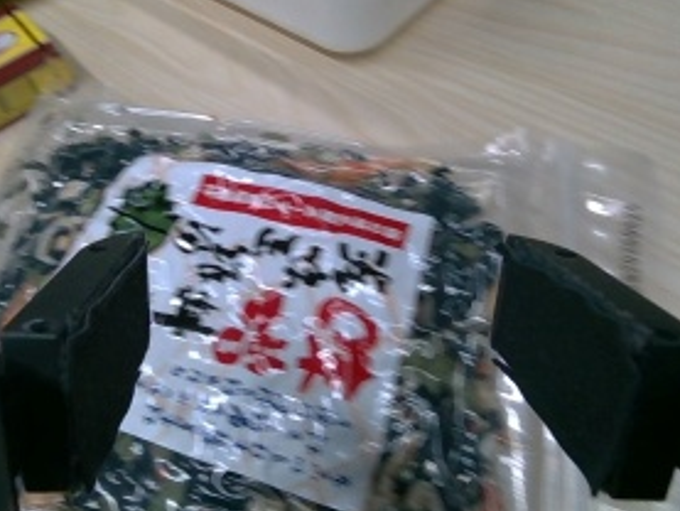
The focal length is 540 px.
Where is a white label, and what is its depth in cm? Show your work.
Position in the image: (285, 264)
Opposite edges: (200, 458), (271, 174)
Size in the image = sqrt((271 - 200)^2 + (458 - 174)^2) = 293 px
Actual size ≈ 9.9 cm
Depth = focal length * actual size / size in the image = 540 * 9.9 / 293 = 18.2 cm
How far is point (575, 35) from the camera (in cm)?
24.5
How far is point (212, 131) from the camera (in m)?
0.224
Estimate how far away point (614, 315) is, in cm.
7.0
